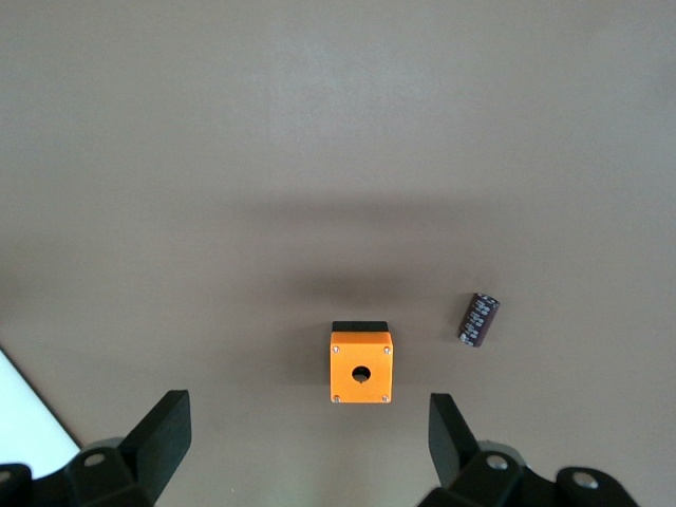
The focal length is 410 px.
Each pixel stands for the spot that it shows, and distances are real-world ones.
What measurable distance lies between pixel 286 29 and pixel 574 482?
1.508ft

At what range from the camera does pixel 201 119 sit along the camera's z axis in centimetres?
45.7

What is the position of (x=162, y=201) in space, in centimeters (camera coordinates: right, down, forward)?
(-21.2, -6.4, 48.3)

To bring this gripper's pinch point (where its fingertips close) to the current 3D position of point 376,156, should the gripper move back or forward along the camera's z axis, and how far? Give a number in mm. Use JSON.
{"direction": "forward", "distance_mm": 302}

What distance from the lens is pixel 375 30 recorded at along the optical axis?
16.93 inches

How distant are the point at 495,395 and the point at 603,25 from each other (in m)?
0.455

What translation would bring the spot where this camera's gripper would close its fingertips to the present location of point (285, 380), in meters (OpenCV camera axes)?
(-0.063, 0.109, 0.385)

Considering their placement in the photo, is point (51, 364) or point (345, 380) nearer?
point (345, 380)

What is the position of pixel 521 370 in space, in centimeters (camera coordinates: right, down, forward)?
(24.0, 15.3, 54.1)

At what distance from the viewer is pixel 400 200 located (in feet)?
1.575

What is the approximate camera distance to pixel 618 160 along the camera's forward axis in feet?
1.523

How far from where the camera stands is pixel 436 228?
1.604 ft

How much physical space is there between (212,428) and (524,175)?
52.6 centimetres

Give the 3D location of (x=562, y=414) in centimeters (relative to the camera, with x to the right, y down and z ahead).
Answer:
(30.6, 22.0, 55.9)

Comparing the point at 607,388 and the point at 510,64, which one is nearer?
the point at 510,64

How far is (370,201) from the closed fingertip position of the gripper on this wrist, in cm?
34.3

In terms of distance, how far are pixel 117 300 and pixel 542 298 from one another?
1.769 ft

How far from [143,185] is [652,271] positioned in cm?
62.7

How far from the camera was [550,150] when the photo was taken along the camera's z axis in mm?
462

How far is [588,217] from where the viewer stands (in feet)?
1.584

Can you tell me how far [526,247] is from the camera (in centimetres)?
49.4

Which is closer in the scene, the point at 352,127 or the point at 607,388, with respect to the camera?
the point at 352,127

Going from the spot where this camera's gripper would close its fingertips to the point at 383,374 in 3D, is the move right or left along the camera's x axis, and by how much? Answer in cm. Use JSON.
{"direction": "right", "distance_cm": 6.1}

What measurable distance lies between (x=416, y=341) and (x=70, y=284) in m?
0.449

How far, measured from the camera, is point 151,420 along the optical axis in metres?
0.124
